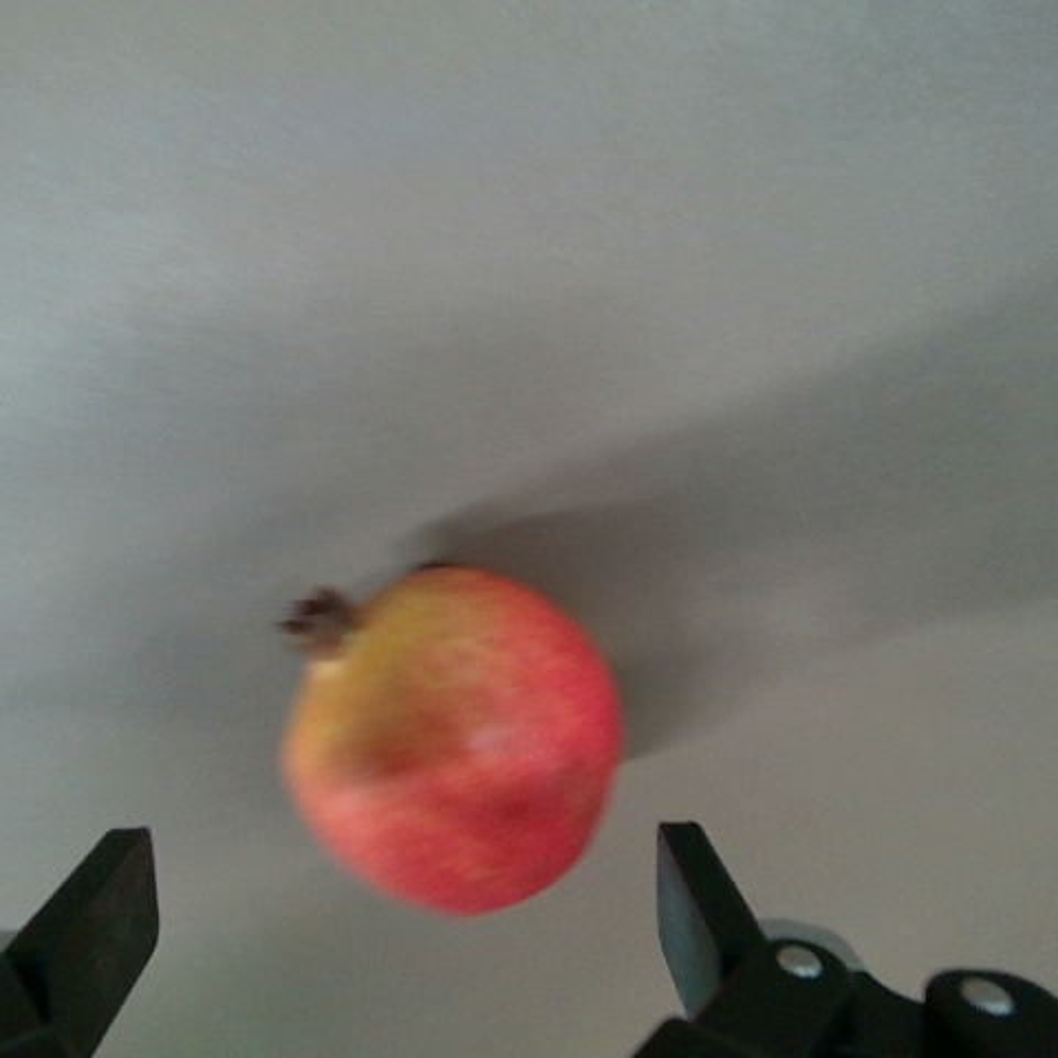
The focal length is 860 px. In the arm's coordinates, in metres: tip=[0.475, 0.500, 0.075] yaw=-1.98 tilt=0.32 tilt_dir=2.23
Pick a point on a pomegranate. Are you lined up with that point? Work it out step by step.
Pomegranate: pixel (455, 739)
Spot straight below the gripper: (409, 835)
Offset right in the image ≈ 0.008 m
Offset up in the image ≈ 0.017 m
Image right, in the arm's axes = (cos(yaw), sin(yaw)) = (cos(-1.98), sin(-1.98)) = (-0.398, -0.917)
Image up, in the arm's axes = (-sin(yaw), cos(yaw)) = (0.917, -0.398)
Move = offset right * image right + offset up * image up = 0.008 * (-0.398, -0.917) + 0.017 * (0.917, -0.398) = (0.012, -0.014) m
Target = tip + move = (0.475, 0.500) + (0.012, -0.014) = (0.487, 0.486) m
Distance to move = sqrt(0.012^2 + (-0.014)^2) = 0.018 m
Lined up (within 0.02 m)? 0.018 < 0.02, so yes
